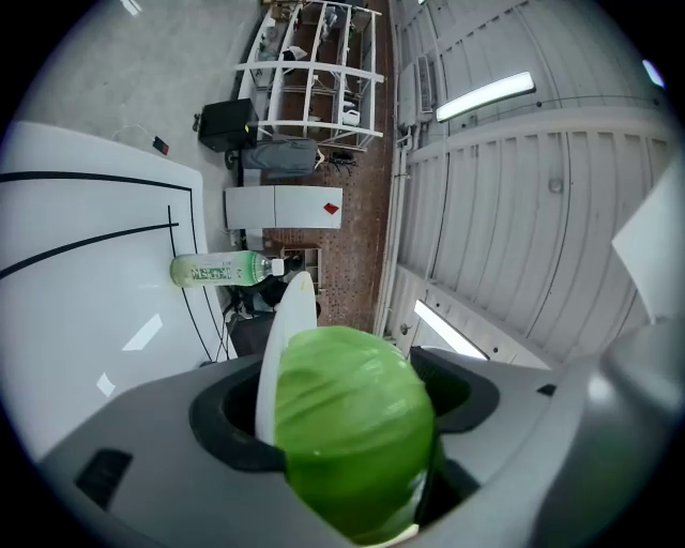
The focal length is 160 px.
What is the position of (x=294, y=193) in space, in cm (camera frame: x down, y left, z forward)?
(-99.2, 61.8, 185.1)

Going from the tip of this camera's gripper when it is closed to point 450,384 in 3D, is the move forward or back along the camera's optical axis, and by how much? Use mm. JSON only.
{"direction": "back", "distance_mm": 39}

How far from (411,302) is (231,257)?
302.7 cm

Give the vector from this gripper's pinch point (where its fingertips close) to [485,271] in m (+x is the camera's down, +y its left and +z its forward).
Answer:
(-0.070, -1.543, 1.350)

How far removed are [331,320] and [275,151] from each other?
3.144 meters

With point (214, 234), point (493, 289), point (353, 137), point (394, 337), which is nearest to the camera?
point (493, 289)

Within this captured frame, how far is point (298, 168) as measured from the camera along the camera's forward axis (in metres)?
1.849

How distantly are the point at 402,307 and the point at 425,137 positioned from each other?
3.136 metres

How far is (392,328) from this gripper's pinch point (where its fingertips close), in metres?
3.807

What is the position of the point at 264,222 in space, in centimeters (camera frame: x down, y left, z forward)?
(-64.7, 101.3, 189.3)

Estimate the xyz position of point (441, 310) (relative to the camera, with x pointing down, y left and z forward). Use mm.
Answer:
(555, -1409, 2127)

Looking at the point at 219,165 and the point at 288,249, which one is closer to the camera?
the point at 219,165

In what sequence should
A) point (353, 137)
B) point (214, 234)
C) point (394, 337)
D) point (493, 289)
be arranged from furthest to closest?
point (394, 337), point (353, 137), point (214, 234), point (493, 289)

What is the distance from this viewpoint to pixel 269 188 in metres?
1.762

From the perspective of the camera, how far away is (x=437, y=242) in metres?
2.184

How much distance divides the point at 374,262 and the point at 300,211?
1.763 meters

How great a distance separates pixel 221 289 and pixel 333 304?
2073 mm

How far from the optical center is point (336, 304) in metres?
3.292

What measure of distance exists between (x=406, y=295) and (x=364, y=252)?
117.6 cm

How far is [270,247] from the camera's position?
257.5 centimetres

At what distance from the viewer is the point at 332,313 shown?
3.340 metres

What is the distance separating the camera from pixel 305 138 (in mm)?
1678

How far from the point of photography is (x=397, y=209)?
98.81 inches

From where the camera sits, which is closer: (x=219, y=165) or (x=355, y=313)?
(x=219, y=165)

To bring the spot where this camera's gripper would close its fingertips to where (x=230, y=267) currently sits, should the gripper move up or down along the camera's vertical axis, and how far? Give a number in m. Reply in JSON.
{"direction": "up", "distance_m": 0.064}

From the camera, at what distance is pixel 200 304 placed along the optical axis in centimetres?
33.0

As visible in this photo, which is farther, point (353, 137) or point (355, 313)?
point (355, 313)
